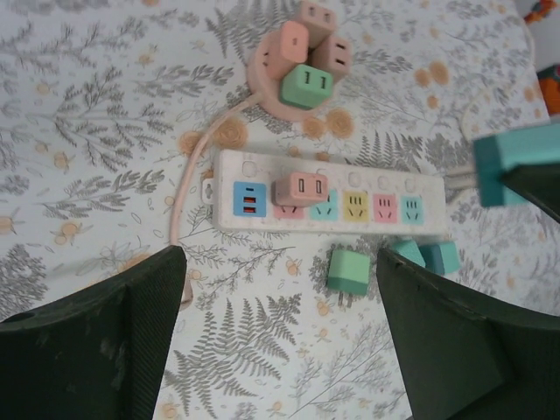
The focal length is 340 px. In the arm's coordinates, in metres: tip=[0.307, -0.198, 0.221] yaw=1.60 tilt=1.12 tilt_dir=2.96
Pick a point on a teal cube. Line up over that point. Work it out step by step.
Teal cube: pixel (306, 87)
Where the gripper would land: (195, 269)
Error right in the picture ≈ 0.083 m
Error up in the picture ≈ 0.174 m
Picture right, in the arm's axes = (cos(yaw), sin(yaw)) = (cos(1.60), sin(1.60)) = (-0.029, 1.000)
Picture up, in the arm's axes = (-sin(yaw), cos(yaw)) = (-1.000, -0.029)
Move = error right × picture right + error up × picture up = 0.083 × (-0.029, 1.000) + 0.174 × (-1.000, -0.029) = (-0.176, 0.078) m
Goal = tip + move = (0.307, -0.198) + (-0.176, 0.078) = (0.131, -0.120) m
Distance to move = √((-0.176)² + 0.078²) = 0.193 m
Lined up already (within 0.02 m)? 0.193 ≥ 0.02, so no
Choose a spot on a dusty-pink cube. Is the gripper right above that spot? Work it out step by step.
Dusty-pink cube: pixel (302, 188)
Where the gripper would land: (195, 269)
Error right in the picture ≈ 0.079 m
Error up in the picture ≈ 0.072 m
Picture right, in the arm's axes = (cos(yaw), sin(yaw)) = (cos(1.60), sin(1.60)) = (-0.029, 1.000)
Picture up, in the arm's axes = (-sin(yaw), cos(yaw)) = (-1.000, -0.029)
Move = error right × picture right + error up × picture up = 0.079 × (-0.029, 1.000) + 0.072 × (-1.000, -0.029) = (-0.074, 0.077) m
Goal = tip + move = (0.307, -0.198) + (-0.074, 0.077) = (0.233, -0.121) m
Distance to move = √((-0.074)² + 0.077²) = 0.107 m
Lined up (within 0.02 m)? 0.107 ≥ 0.02, so no
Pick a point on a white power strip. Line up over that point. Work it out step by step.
White power strip: pixel (372, 200)
Where the gripper would land: (195, 269)
Error right in the picture ≈ 0.193 m
Error up in the picture ≈ 0.081 m
Picture right, in the arm's axes = (cos(yaw), sin(yaw)) = (cos(1.60), sin(1.60)) = (-0.029, 1.000)
Picture up, in the arm's axes = (-sin(yaw), cos(yaw)) = (-1.000, -0.029)
Move = error right × picture right + error up × picture up = 0.193 × (-0.029, 1.000) + 0.081 × (-1.000, -0.029) = (-0.087, 0.191) m
Goal = tip + move = (0.307, -0.198) + (-0.087, 0.191) = (0.220, -0.007) m
Distance to move = √((-0.087)² + 0.191²) = 0.210 m
Lined up already (within 0.02 m)? 0.210 ≥ 0.02, so no
